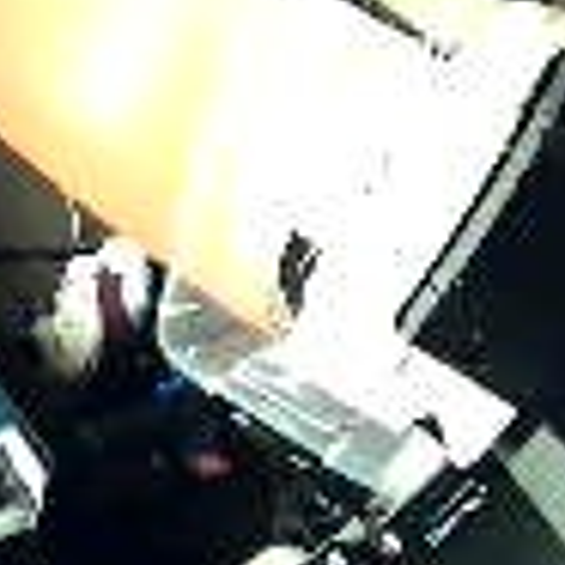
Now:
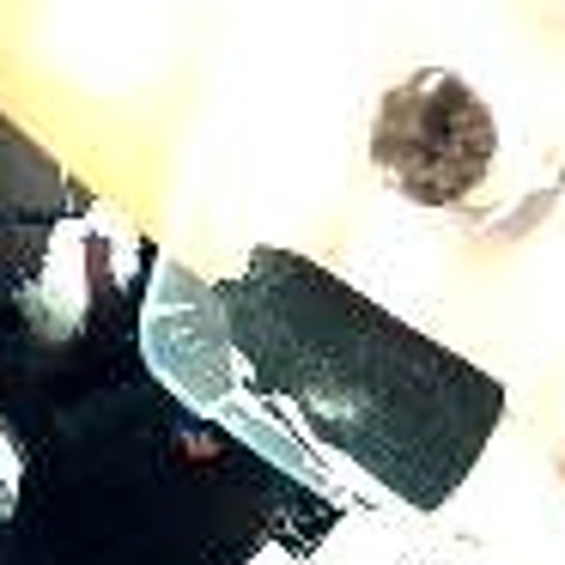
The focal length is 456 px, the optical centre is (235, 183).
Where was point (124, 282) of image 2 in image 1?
[135, 312]
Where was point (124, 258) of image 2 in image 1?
[133, 293]
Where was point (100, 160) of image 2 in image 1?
[115, 196]
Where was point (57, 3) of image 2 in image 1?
[72, 59]
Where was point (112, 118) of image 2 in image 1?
[124, 159]
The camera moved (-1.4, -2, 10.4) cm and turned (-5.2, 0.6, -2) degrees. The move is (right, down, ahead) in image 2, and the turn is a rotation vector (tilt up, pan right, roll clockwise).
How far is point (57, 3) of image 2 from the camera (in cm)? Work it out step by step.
Match in image 1: (72, 59)
Lens distortion: too large to triangulate
Depth by eye ≈ 78.3 cm
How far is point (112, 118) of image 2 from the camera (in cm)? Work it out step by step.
Match in image 1: (124, 159)
Lens distortion: small
Without the rotation = (124, 159) rotated by (5.2, -0.6, 2) degrees = (120, 113)
Disparity in x = 120 − 112 = 8 px, too small to triangulate
Depth by eye ≈ 66.9 cm
